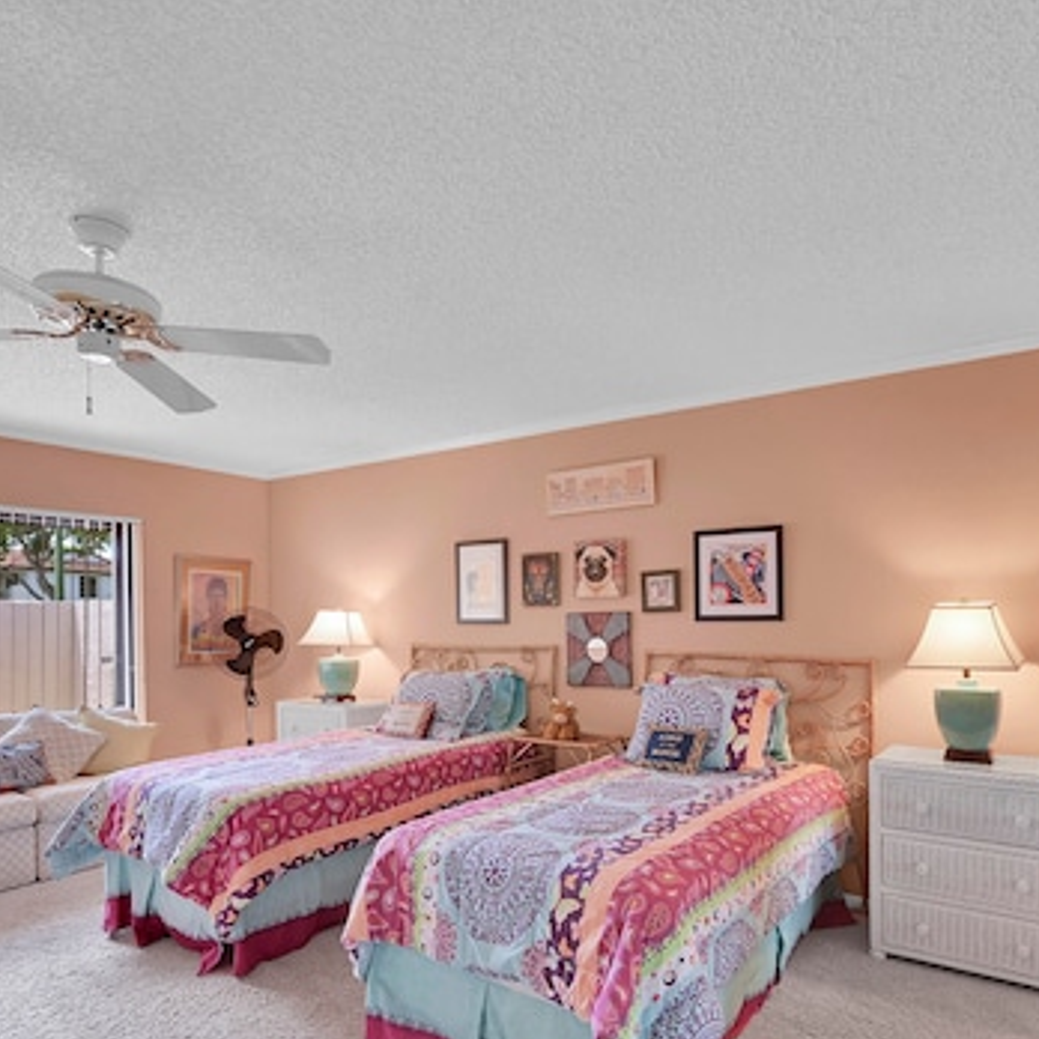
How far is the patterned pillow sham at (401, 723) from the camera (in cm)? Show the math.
Edge pixels: (379, 719), (431, 721)
Actual span ≈ 30.4 cm
Apparent span = √((431 − 379)² + (721 − 719)²) = 52 px
Focal length ≈ 770 px
Depth = focal length × actual span / apparent span = 770 × 30.4 / 52 = 450.2 cm
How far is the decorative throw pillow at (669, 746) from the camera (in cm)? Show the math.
Edge pixels: (642, 749), (706, 749)
Actual span ≈ 29.4 cm
Apparent span = 706 − 642 = 64 px
Depth = focal length × actual span / apparent span = 770 × 29.4 / 64 = 353.7 cm
